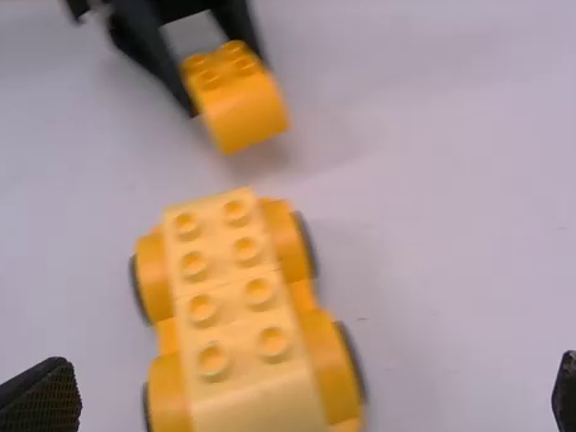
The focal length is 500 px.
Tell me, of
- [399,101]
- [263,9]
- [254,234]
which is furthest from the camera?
[263,9]

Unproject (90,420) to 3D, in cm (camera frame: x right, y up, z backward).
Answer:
(-6.5, -6.7, -16.8)

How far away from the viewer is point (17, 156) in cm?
25.9

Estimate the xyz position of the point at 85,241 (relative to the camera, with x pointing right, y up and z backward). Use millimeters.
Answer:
(-87, -11, -218)

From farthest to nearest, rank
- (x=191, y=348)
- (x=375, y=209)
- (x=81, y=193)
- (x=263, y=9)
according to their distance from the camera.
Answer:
1. (x=263, y=9)
2. (x=81, y=193)
3. (x=375, y=209)
4. (x=191, y=348)

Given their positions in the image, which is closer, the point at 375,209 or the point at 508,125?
the point at 375,209

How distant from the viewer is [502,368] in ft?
0.540

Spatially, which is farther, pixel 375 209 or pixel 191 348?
pixel 375 209

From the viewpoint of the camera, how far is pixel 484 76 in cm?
26.8

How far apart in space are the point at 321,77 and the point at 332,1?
0.294 feet

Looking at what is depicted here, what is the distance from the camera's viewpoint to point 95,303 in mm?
197

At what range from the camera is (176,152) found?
0.250 meters

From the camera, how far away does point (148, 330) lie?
0.187 m

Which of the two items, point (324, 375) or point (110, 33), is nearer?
point (324, 375)

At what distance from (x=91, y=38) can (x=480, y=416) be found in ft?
1.042

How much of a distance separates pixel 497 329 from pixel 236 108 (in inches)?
5.13

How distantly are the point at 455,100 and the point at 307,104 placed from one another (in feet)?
0.258

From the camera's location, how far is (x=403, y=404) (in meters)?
0.161

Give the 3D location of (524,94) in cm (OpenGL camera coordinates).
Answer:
(12.6, 6.5, -25.6)

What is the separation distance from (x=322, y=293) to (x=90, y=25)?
268 millimetres

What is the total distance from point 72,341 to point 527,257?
17.7cm

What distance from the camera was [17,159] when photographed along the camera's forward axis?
0.844ft

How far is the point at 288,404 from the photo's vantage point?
13.1cm
